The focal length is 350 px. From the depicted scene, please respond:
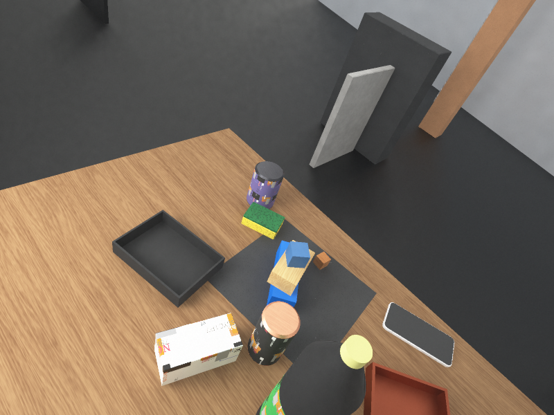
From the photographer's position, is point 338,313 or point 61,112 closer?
point 338,313

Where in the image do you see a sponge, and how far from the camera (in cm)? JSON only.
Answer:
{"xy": [262, 220], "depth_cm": 85.1}

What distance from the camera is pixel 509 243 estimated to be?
2.290m

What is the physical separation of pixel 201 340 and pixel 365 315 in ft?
1.243

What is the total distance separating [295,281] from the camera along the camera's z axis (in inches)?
27.08

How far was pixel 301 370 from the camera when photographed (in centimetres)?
41.3

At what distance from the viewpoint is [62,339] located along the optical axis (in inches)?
23.14

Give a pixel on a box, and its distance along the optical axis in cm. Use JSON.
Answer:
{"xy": [197, 348], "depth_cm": 56.8}

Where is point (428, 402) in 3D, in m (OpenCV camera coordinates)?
(0.288, 0.373, 0.676)

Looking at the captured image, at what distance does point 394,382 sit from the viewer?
0.687 meters

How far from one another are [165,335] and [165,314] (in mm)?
99

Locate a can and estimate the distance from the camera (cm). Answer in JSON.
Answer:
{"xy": [273, 333], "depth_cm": 56.3}

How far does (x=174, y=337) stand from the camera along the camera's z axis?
0.570 meters

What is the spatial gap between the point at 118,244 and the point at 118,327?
0.527ft

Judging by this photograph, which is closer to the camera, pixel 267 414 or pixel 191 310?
pixel 267 414

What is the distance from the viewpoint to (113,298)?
2.157 ft

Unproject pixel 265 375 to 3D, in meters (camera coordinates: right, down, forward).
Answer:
(-0.020, 0.301, 0.633)

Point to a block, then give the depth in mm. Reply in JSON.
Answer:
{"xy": [297, 254], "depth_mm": 687}

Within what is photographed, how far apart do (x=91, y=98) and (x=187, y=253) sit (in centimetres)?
187.5

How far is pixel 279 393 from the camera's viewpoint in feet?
1.539

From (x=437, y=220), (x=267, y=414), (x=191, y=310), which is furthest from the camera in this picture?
(x=437, y=220)
